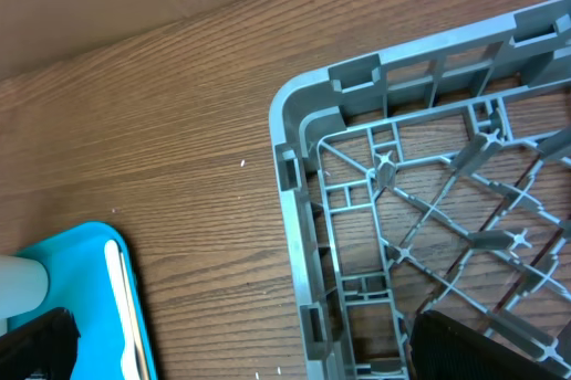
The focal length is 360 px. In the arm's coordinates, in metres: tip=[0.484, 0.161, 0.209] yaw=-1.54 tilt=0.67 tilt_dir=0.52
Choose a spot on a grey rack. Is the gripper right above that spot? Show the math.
Grey rack: at (536, 43)
Where the gripper would land: (315, 288)
Gap right in the picture ~ 0.118 m
Gap up in the picture ~ 0.131 m
Picture right, in the arm's axes = (cos(yaw), sin(yaw)) = (cos(-1.54), sin(-1.54)) = (0.031, -1.000)
Picture up, in the arm's axes = (-sin(yaw), cos(yaw)) = (1.000, 0.031)
Move = gap right * picture right + gap up * picture up = 0.118 * (0.031, -1.000) + 0.131 * (1.000, 0.031) = (0.135, -0.114) m
Goal = tip + move = (0.484, 0.161) + (0.135, -0.114) = (0.619, 0.047) m
Distance to move = sqrt(0.135**2 + (-0.114)**2) = 0.177 m
Lined up (within 0.02 m)? 0.177 >= 0.02, so no
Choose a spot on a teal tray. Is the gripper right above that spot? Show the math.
Teal tray: at (71, 253)
Where the gripper would land: (315, 288)
Gap right in the picture ~ -0.284 m
Gap up in the picture ~ 0.015 m
Picture right, in the arm's axes = (cos(yaw), sin(yaw)) = (cos(-1.54), sin(-1.54)) = (0.031, -1.000)
Picture up, in the arm's axes = (-sin(yaw), cos(yaw)) = (1.000, 0.031)
Move = gap right * picture right + gap up * picture up = -0.284 * (0.031, -1.000) + 0.015 * (1.000, 0.031) = (0.006, 0.284) m
Goal = tip + move = (0.484, 0.161) + (0.006, 0.284) = (0.490, 0.445) m
Distance to move = sqrt(0.006**2 + 0.284**2) = 0.284 m
Lined up (within 0.02 m)? 0.284 >= 0.02, so no
